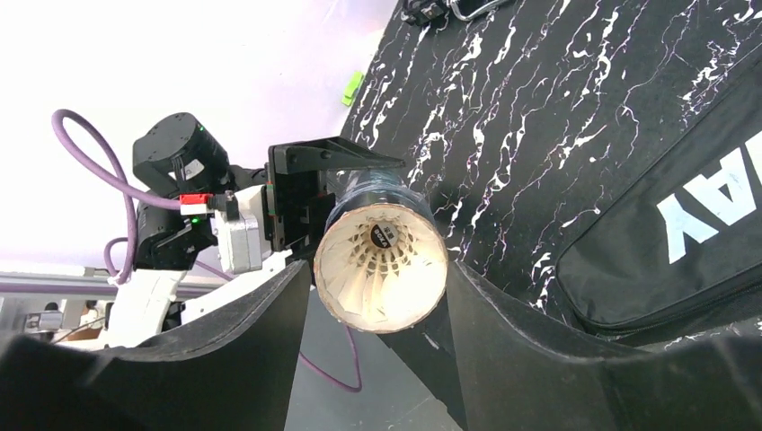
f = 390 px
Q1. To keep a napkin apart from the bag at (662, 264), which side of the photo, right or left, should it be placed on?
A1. left

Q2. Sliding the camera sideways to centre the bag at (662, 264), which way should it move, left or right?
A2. right

